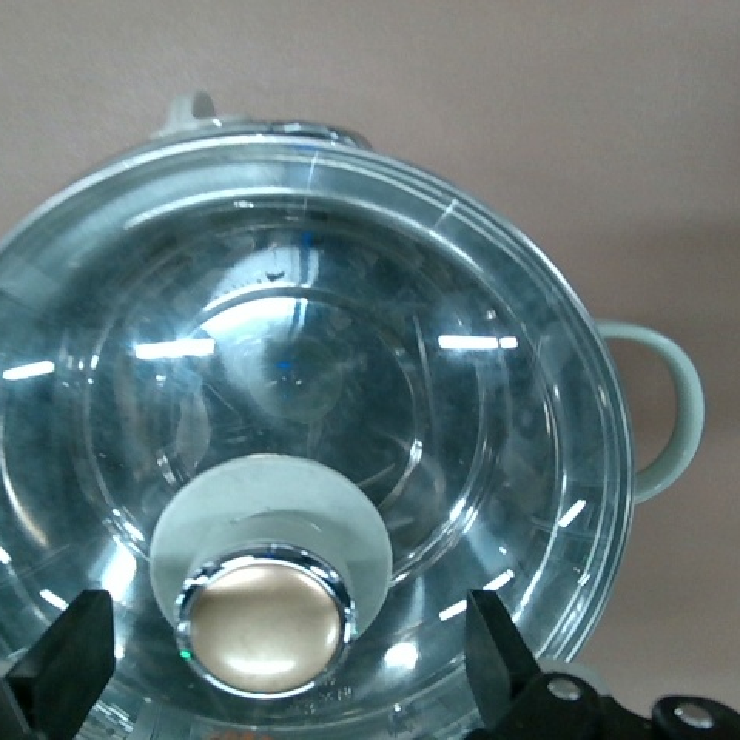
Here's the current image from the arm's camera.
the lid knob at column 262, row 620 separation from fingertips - 2.1 centimetres.
